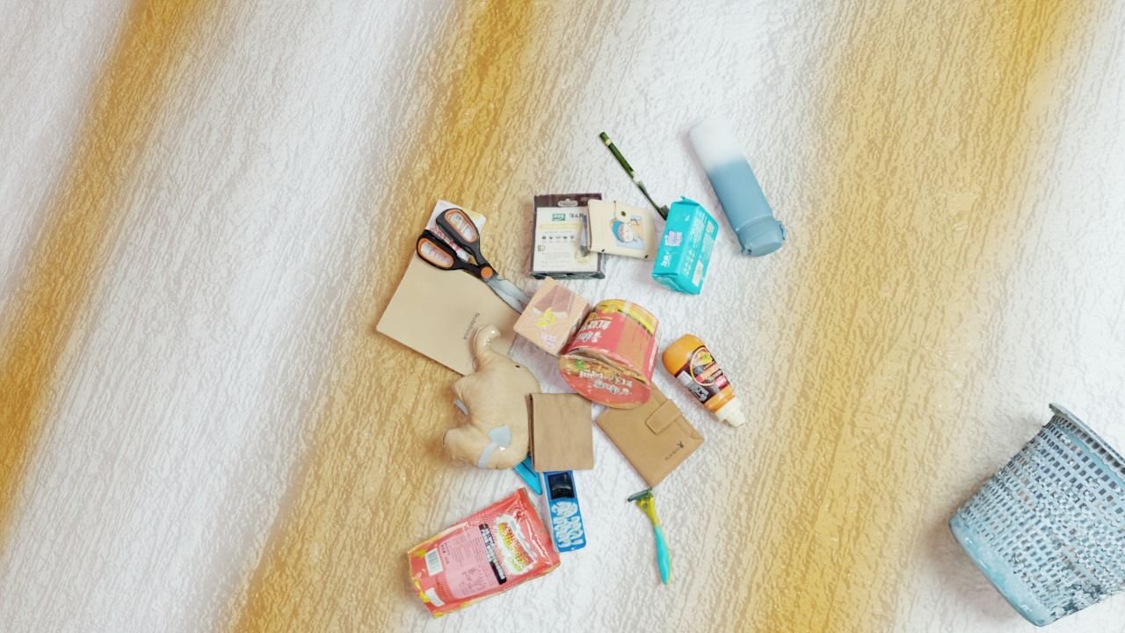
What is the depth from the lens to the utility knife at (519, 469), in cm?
123.3
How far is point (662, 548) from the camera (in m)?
1.125
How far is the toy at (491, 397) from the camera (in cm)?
121.3
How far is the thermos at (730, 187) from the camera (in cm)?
119.7
